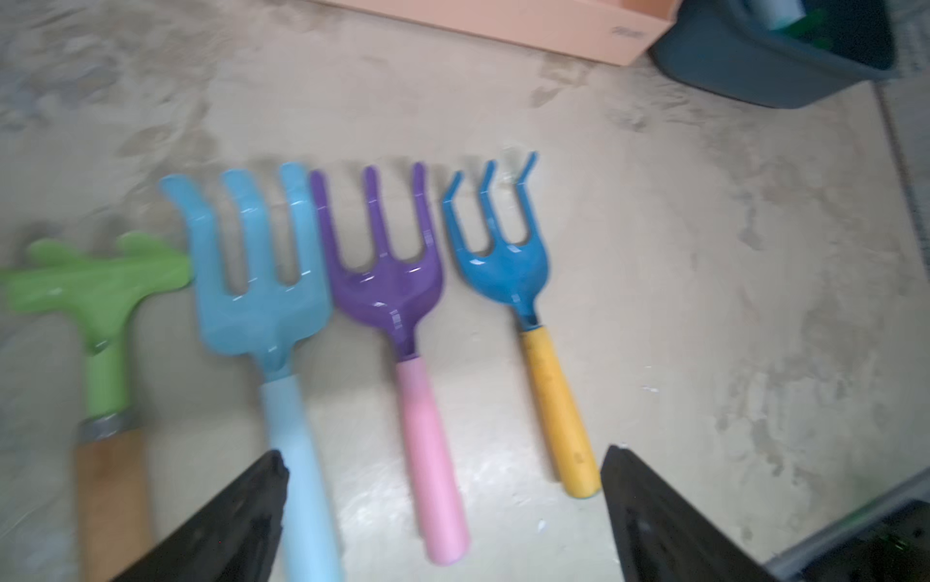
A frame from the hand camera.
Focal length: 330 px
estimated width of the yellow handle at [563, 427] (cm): 2.3
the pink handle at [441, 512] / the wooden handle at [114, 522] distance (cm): 14.1
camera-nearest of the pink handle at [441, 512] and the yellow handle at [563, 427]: pink handle
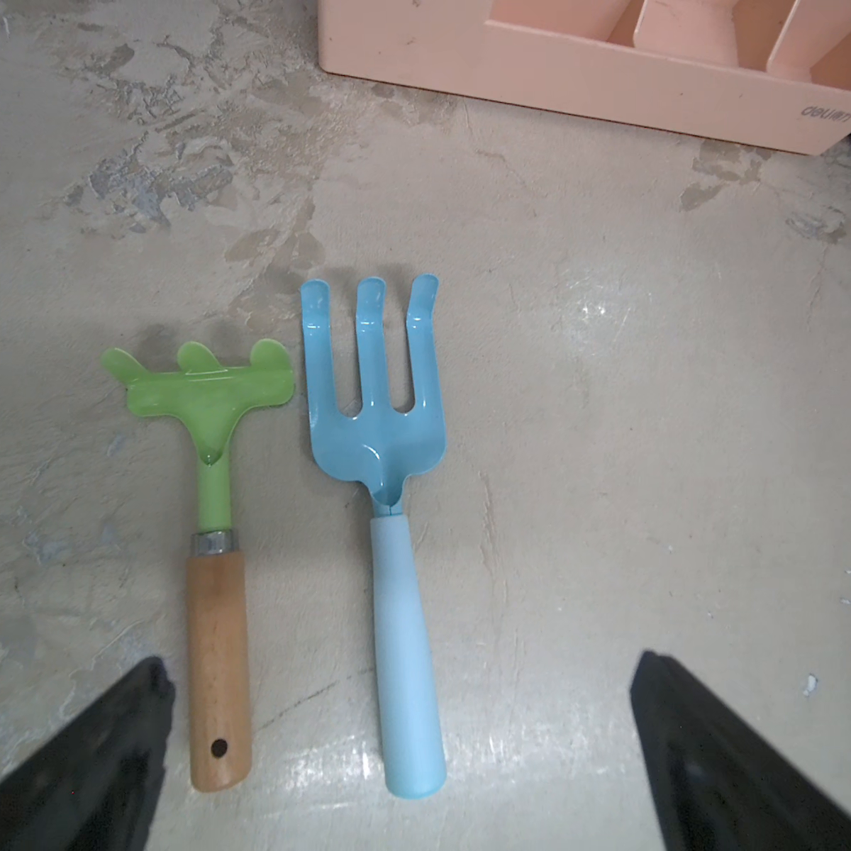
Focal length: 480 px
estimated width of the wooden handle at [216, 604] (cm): 2.1
